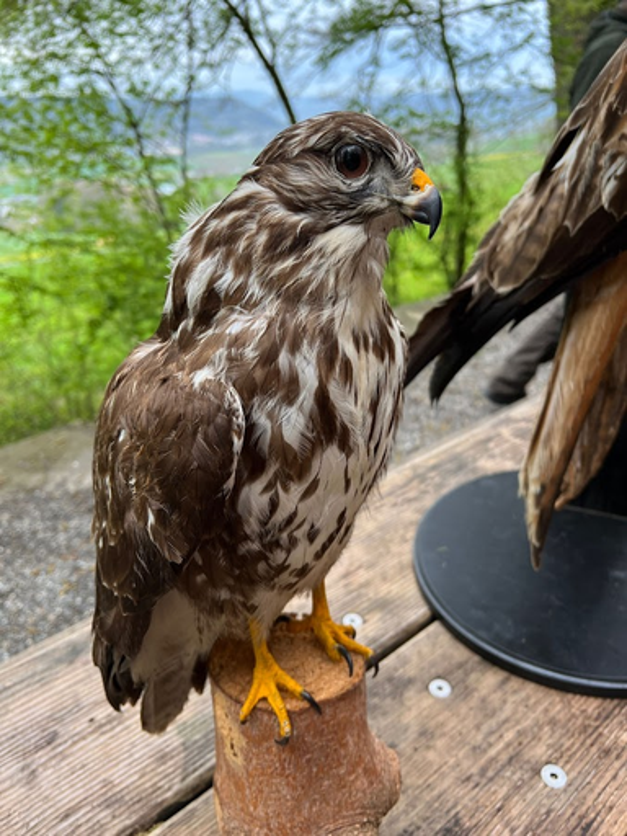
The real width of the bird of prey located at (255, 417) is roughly 19.3 cm.
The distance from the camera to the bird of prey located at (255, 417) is 65.6 cm.
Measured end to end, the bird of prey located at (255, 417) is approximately 45.0 cm.
